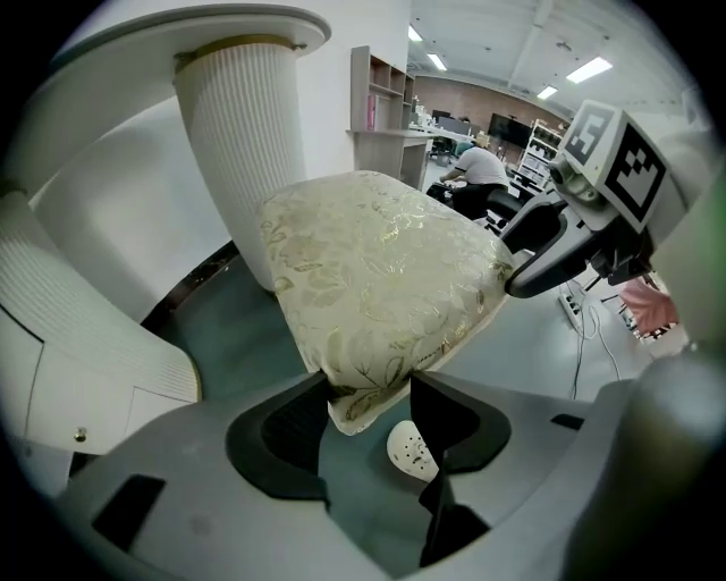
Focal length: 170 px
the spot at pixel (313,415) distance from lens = 7.0 centimeters
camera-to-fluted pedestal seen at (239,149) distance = 23.7 centimeters
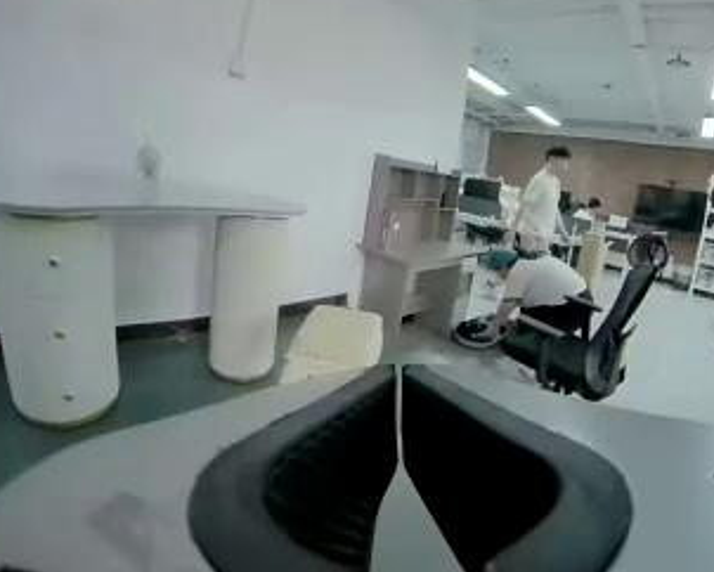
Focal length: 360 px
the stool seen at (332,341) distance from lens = 111.4 centimeters
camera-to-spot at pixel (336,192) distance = 204.1 centimeters
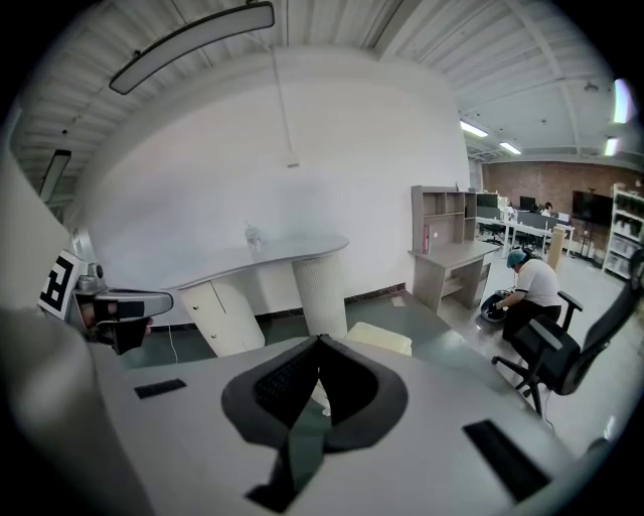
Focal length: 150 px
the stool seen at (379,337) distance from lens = 55.1 centimeters
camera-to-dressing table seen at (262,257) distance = 73.5 centimeters
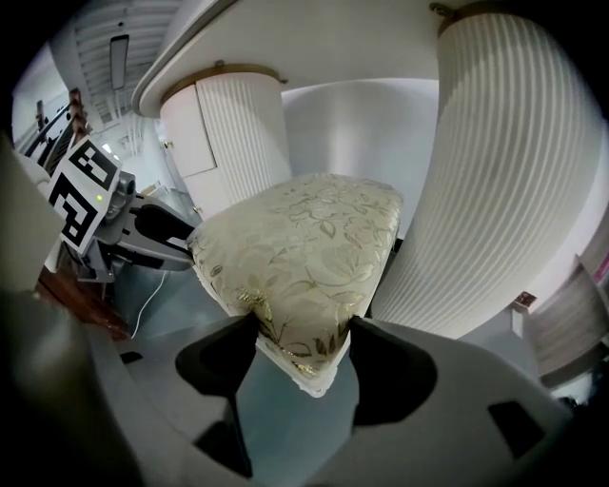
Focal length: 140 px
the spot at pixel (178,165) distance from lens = 31.1 centimeters
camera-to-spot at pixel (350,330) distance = 7.6 centimeters
